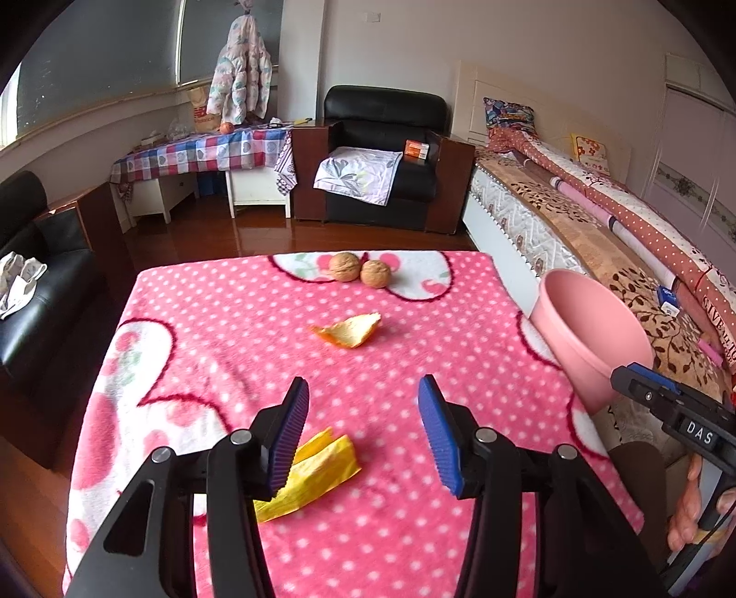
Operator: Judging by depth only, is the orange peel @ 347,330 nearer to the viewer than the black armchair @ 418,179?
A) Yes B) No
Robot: A
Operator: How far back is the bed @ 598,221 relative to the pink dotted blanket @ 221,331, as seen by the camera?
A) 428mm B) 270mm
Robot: A
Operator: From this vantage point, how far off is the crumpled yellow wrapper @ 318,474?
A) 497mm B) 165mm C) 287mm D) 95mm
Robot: B
